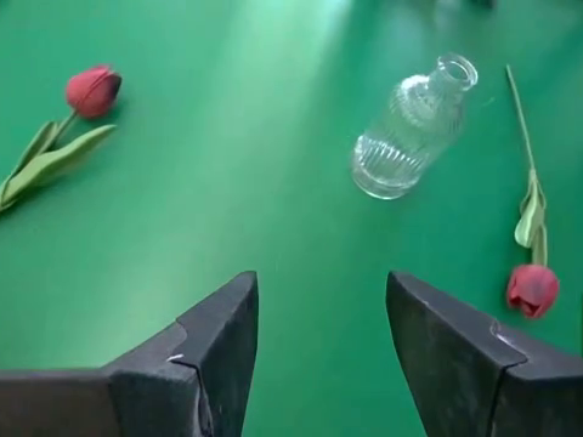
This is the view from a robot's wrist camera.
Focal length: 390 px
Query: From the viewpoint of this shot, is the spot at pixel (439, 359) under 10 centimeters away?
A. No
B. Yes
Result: B
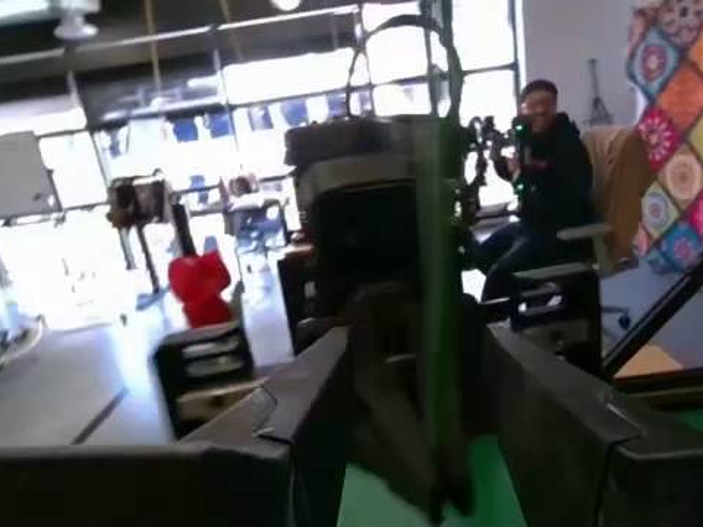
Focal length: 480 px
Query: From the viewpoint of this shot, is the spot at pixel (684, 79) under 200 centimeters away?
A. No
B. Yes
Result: A
